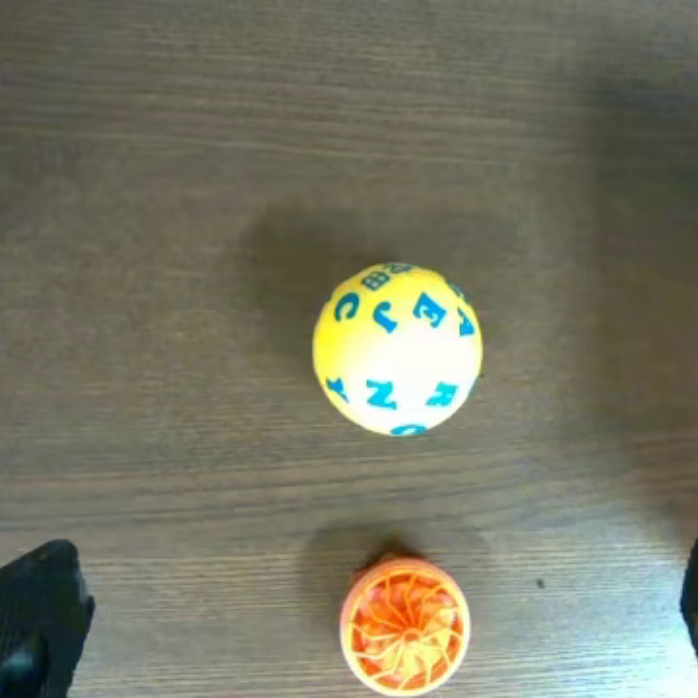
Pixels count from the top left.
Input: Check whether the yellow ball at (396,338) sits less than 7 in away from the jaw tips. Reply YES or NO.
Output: YES.
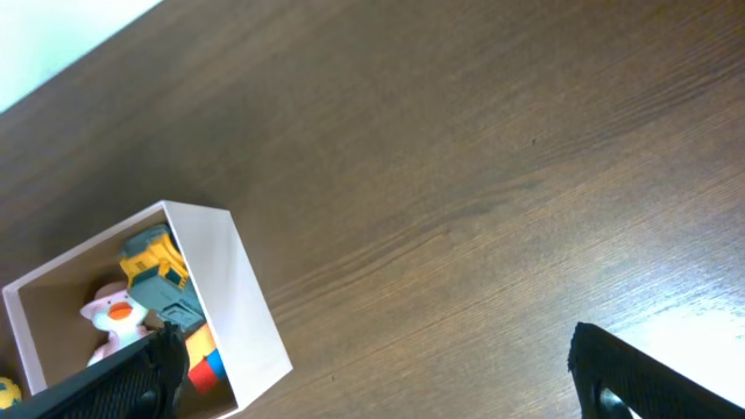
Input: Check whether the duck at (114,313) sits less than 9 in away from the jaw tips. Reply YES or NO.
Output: NO.
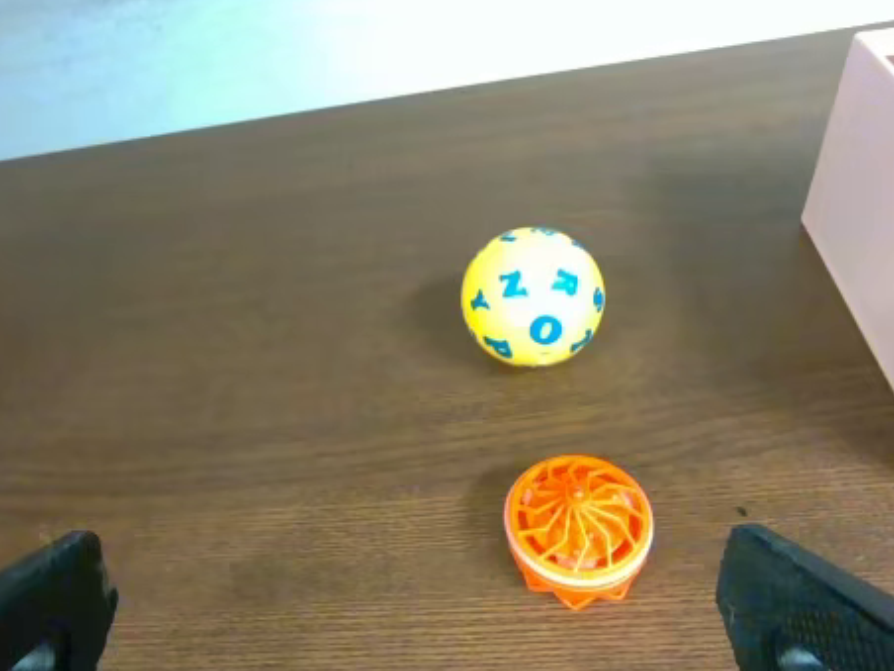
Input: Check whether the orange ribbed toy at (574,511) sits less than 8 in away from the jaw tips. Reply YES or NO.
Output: YES.
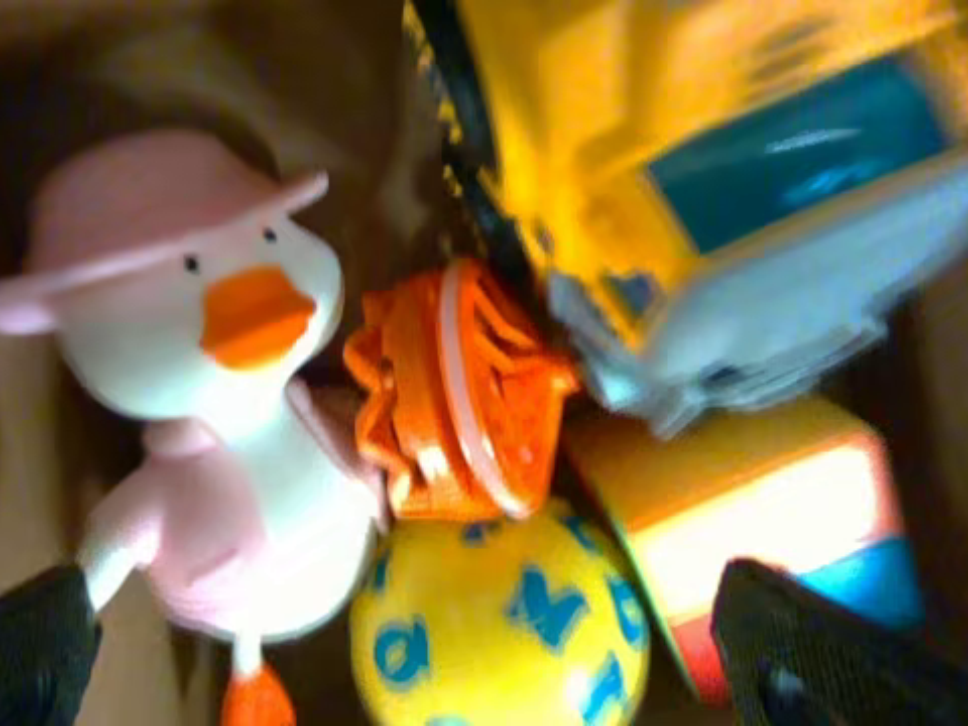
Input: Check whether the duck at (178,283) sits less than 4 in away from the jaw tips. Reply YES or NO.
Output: YES.
